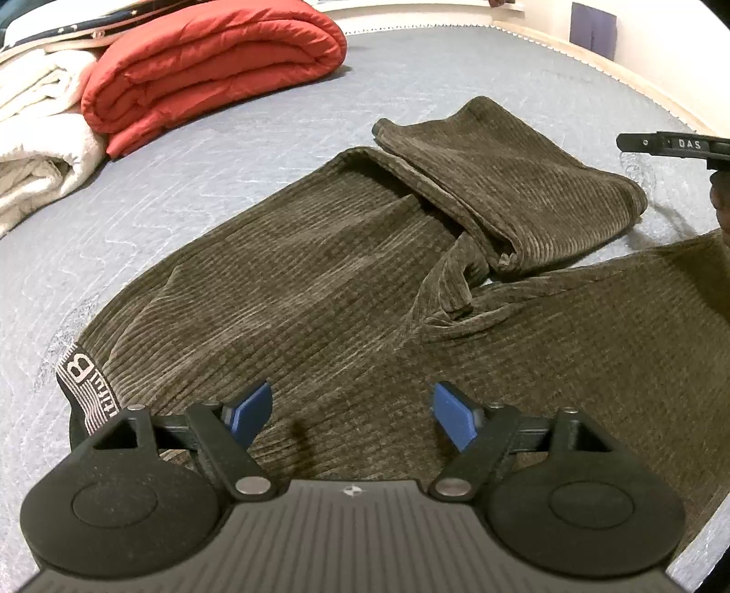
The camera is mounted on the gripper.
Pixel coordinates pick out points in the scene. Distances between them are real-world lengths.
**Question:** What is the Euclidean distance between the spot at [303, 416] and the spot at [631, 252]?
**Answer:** approx. 328 millimeters

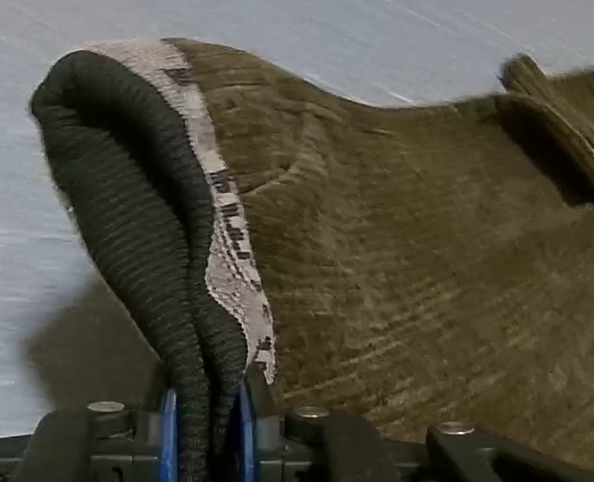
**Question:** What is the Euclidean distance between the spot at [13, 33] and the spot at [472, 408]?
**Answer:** approx. 325 millimeters

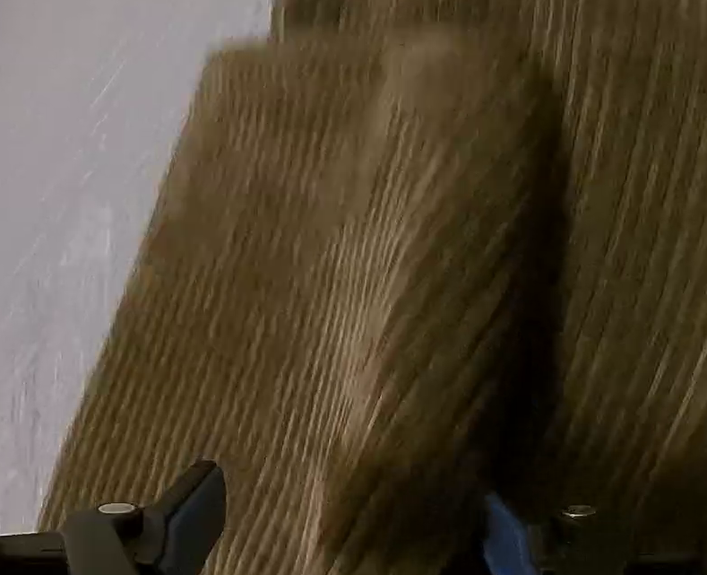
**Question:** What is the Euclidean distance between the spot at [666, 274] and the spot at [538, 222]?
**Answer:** approx. 31 millimeters

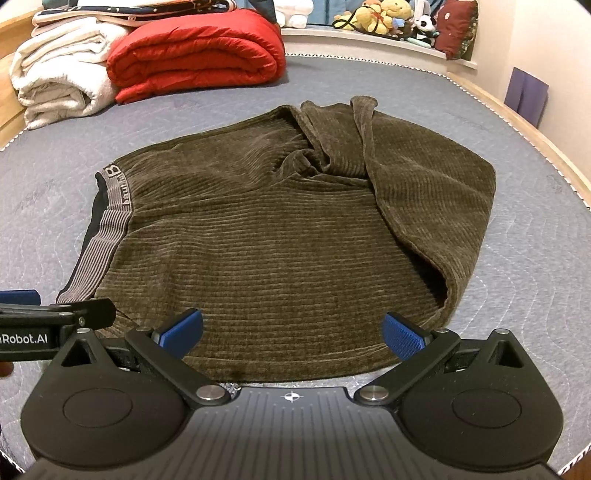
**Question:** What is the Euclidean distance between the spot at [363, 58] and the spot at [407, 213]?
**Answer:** approx. 1122 millimeters

